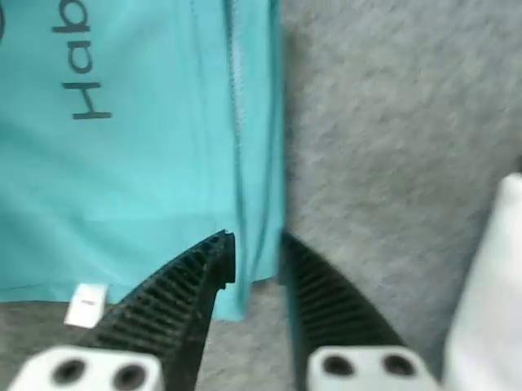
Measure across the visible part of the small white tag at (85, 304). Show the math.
Physical size ≈ 1.8 cm
Edge pixels: (70, 301), (104, 308)
Size in the image = sqrt((104 - 70)^2 + (308 - 301)^2) = 35 px
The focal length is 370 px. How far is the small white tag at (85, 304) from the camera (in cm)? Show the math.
Depth = focal length * physical size / size in the image = 370 * 1.8 / 35 = 19.0 cm
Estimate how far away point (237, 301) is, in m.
0.185
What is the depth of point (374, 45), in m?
0.162
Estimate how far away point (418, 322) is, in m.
0.184
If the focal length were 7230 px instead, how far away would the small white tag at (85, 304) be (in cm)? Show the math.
Depth = focal length * physical size / size in the image = 7230 * 1.8 / 35 = 371.8 cm
